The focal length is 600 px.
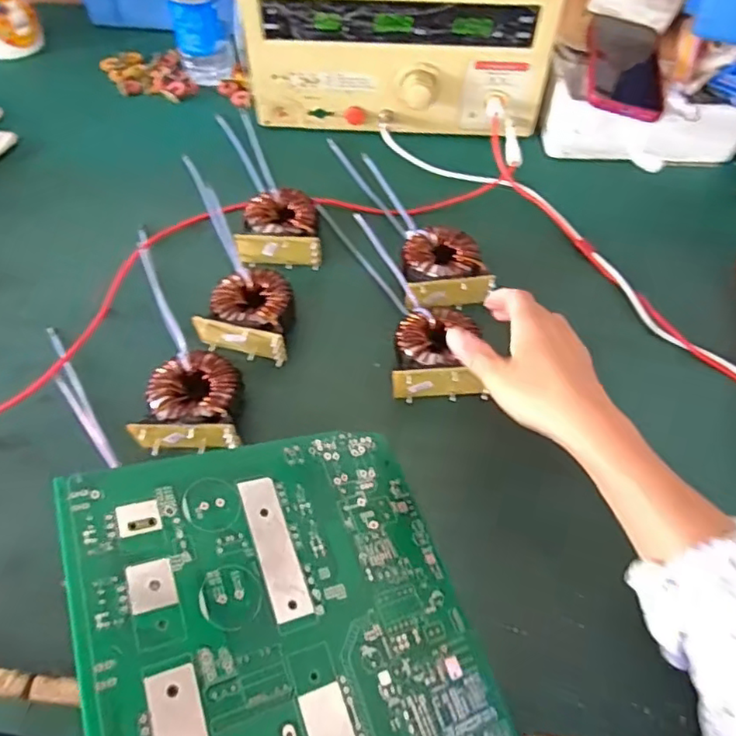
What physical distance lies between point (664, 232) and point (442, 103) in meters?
0.28

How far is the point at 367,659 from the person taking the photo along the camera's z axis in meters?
0.36

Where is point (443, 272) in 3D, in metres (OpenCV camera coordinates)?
(0.068, -0.085, 0.531)

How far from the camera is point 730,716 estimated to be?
0.30 m

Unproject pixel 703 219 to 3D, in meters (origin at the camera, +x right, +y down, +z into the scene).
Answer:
(0.362, -0.161, 0.639)

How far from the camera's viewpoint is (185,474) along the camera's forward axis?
1.275 feet

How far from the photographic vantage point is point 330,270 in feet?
1.89

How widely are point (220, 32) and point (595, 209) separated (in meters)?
0.49

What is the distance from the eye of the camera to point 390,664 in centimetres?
36.7

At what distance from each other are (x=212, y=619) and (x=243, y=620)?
0.02 meters

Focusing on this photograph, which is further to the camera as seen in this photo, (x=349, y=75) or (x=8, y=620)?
(x=349, y=75)

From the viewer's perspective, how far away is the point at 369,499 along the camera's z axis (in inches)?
16.86

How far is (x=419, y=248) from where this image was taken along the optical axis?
546 millimetres

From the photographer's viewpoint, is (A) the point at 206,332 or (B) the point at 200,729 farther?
(A) the point at 206,332

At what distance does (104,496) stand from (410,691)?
213 mm

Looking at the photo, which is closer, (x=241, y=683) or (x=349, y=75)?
(x=241, y=683)

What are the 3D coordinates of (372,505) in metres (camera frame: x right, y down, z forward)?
(0.003, 0.095, 0.426)

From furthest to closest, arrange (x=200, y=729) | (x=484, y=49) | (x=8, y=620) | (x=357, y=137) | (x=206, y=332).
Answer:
(x=357, y=137) → (x=484, y=49) → (x=206, y=332) → (x=8, y=620) → (x=200, y=729)

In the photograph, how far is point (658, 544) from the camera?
0.33 metres

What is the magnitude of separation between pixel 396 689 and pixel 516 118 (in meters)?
0.56

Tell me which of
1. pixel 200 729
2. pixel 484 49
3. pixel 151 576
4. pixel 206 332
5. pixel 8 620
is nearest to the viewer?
pixel 200 729

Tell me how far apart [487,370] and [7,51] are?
2.539 ft

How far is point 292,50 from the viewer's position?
61.1 centimetres
